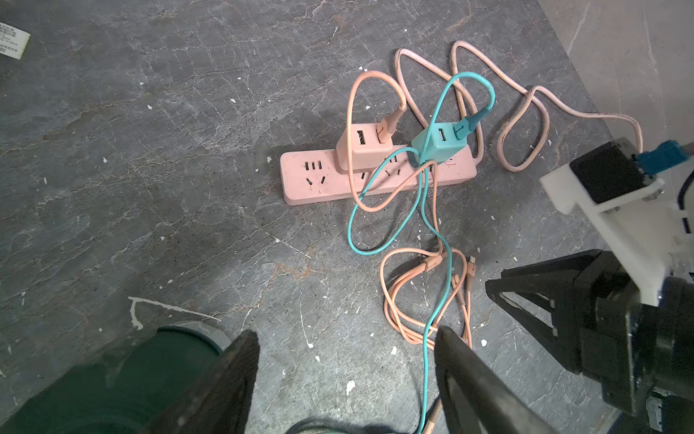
You point straight at the pink power strip after moving 3.0 cm left and 0.4 cm up.
Measured along the approach axis, the fingertips are short of the pink power strip by 15.2 cm.
